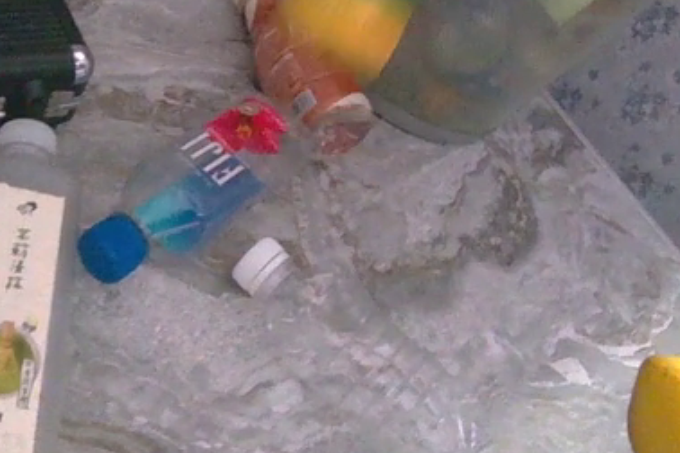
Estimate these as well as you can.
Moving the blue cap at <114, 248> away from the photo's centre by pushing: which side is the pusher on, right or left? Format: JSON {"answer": "right"}
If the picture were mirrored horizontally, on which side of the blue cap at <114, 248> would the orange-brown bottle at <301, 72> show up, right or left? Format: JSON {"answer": "left"}
